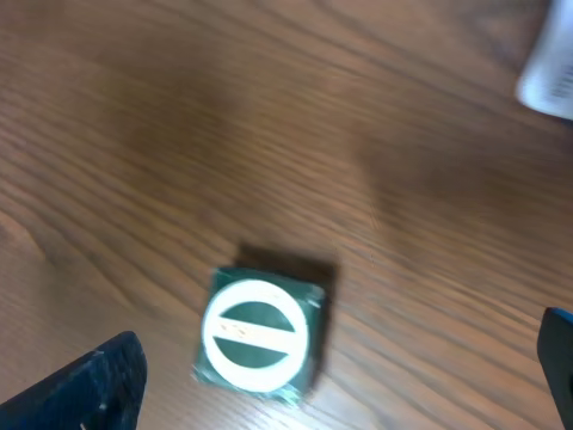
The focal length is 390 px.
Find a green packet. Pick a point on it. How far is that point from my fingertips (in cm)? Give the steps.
Where the fingertips would meet: pixel (327, 355), depth ≈ 9.5 cm
Green packet: pixel (258, 354), depth ≈ 20.1 cm
Forward = object depth − fingertip depth = 20.1 − 9.5 = 10.6 cm
Right of the fingertips ≈ -3.6 cm
Down from the fingertips ≈ 3.8 cm
Total distance = √(forward² + right² + down²) = √(10.6² + (-3.6)² + 3.8²) = 11.8 cm
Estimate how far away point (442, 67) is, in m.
0.236
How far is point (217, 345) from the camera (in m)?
0.205
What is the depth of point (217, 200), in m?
0.248
